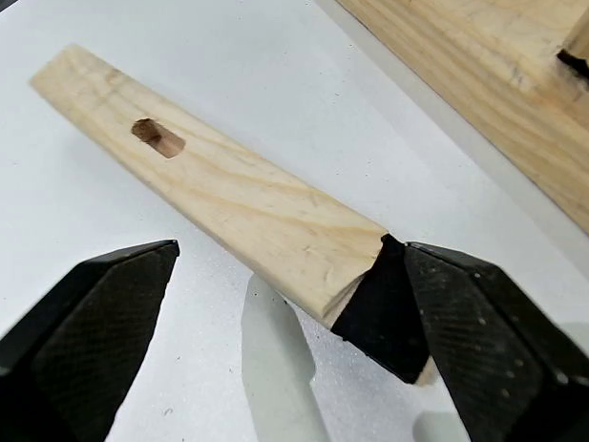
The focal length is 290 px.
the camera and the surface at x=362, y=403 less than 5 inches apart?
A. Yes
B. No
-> A
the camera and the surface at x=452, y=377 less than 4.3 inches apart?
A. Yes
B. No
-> A
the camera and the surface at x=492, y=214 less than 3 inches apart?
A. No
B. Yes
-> A
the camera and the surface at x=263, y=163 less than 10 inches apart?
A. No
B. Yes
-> B
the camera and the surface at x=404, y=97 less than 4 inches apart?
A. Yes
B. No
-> B
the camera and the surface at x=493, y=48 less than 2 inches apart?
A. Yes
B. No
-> B
